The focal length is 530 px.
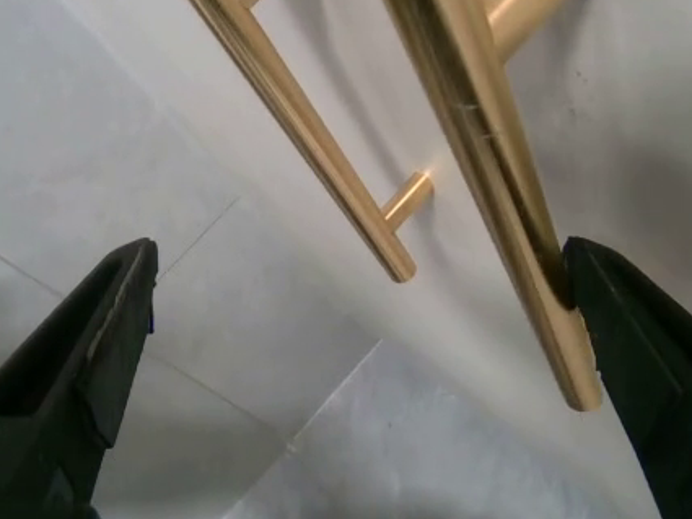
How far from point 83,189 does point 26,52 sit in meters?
0.124

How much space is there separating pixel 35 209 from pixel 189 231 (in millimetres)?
155

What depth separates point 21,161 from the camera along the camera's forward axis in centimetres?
45.8

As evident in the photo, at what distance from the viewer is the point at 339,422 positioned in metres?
0.823

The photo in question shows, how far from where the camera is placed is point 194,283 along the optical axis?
62.0 centimetres

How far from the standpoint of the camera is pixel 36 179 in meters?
0.470

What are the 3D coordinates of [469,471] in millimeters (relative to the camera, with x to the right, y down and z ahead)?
(160, 274, 692)

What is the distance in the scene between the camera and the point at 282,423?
0.808 metres

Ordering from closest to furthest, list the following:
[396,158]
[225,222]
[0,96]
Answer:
[396,158] → [0,96] → [225,222]

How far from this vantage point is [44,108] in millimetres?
452

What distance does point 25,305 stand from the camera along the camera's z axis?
51.2 centimetres

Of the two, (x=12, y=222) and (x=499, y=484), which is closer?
(x=12, y=222)

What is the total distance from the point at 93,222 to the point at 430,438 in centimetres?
51.5

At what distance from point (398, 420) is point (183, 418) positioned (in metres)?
0.304

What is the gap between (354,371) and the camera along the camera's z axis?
2.779 ft

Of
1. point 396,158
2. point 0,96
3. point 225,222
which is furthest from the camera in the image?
point 225,222

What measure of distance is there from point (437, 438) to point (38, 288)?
0.529 metres

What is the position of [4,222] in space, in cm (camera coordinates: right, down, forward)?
(-31.1, -3.4, 47.0)

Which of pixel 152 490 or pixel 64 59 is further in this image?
pixel 152 490

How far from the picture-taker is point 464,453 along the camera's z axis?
0.707m

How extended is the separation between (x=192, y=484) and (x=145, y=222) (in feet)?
1.406

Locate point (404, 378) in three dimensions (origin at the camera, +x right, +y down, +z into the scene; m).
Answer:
(0.088, 0.179, 0.808)

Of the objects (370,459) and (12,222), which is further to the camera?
(370,459)
